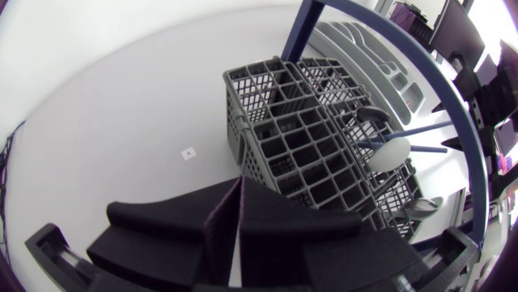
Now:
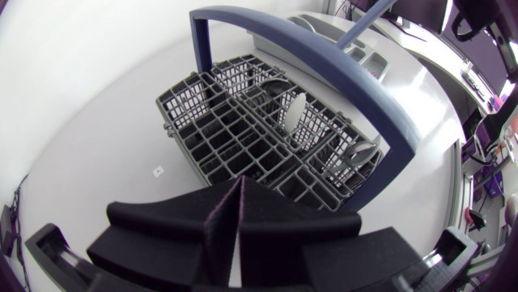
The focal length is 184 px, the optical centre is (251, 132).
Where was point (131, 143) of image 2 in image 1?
[159, 113]
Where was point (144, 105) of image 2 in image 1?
[180, 72]
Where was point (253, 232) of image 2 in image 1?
on the gripper
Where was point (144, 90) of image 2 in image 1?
[181, 56]
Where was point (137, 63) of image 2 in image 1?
[175, 25]
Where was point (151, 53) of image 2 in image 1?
[193, 19]
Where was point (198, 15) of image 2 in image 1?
[324, 0]
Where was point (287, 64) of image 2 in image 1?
hidden
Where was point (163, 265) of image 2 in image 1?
on the gripper
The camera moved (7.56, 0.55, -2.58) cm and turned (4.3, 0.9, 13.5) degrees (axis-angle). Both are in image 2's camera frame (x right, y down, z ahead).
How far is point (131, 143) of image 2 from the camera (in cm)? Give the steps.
In image 1: (159, 113)
Lens distortion: too large to triangulate
Estimated depth ≈ 30.2 cm
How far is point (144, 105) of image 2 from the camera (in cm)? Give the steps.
In image 1: (180, 72)
Lens distortion: too large to triangulate
Estimated depth ≈ 36.2 cm
